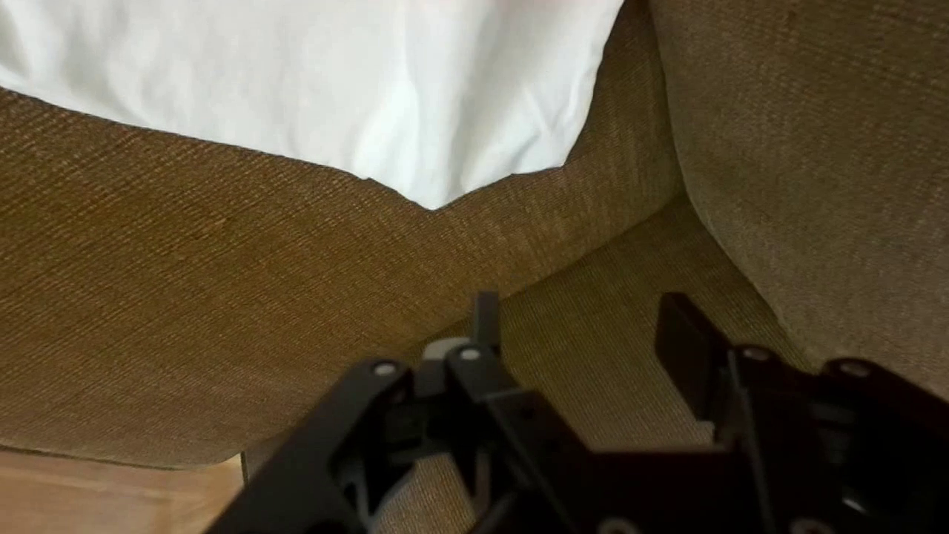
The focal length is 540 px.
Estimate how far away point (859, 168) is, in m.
0.249
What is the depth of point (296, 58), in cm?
26.4
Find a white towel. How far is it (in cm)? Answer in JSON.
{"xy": [319, 81], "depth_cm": 27.5}
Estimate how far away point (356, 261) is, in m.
0.417
